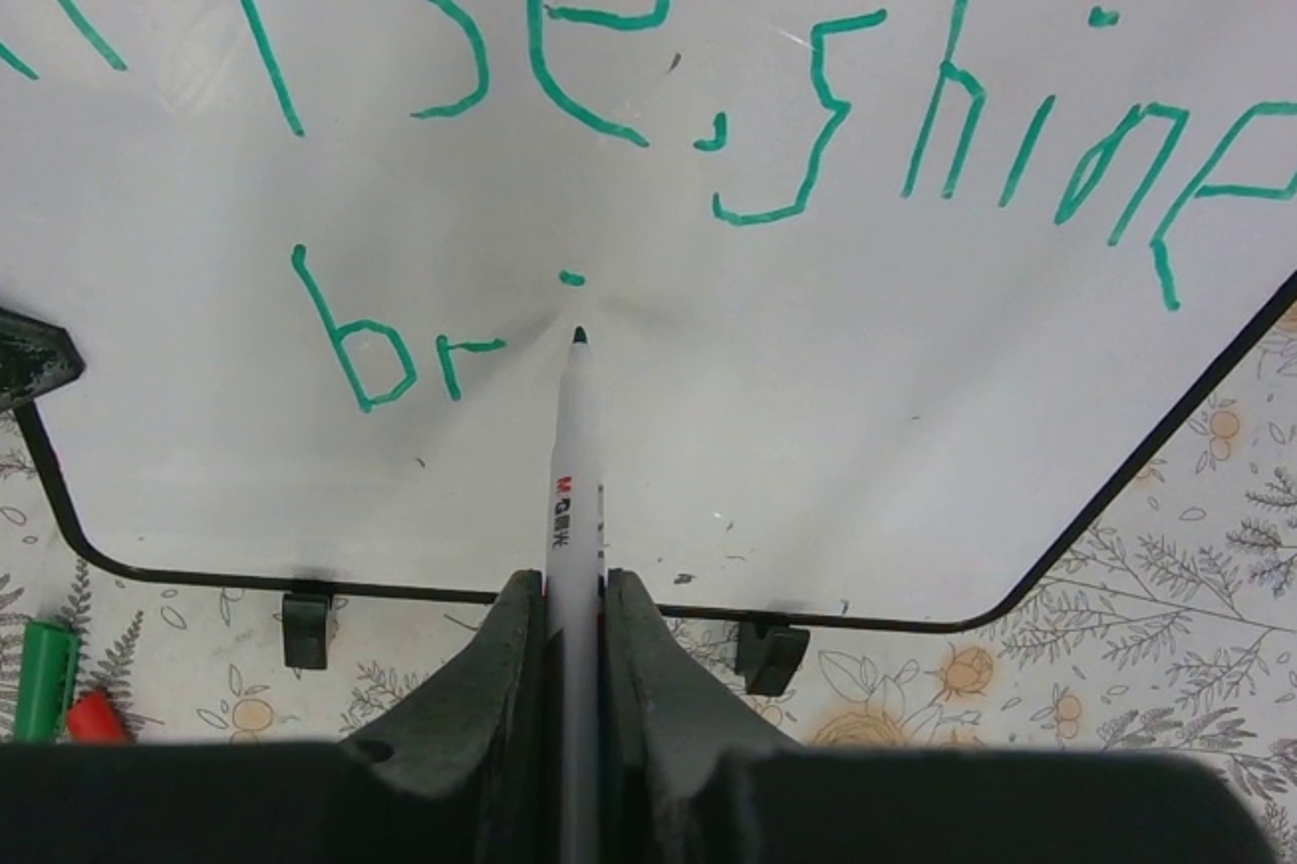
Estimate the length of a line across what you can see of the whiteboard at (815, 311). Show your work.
Real size ≈ 28.7 cm
Opposite edges: (16, 311), (1258, 311)
Apparent size = 1258 - 16 = 1242 px
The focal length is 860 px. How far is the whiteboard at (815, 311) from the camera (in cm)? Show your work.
Depth = focal length * real size / apparent size = 860 * 28.7 / 1242 = 19.9 cm
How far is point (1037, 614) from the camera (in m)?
0.33
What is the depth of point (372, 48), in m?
0.15
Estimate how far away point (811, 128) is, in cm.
16.6
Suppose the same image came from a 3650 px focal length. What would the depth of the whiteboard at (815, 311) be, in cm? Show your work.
Depth = focal length * real size / apparent size = 3650 * 28.7 / 1242 = 84.3 cm
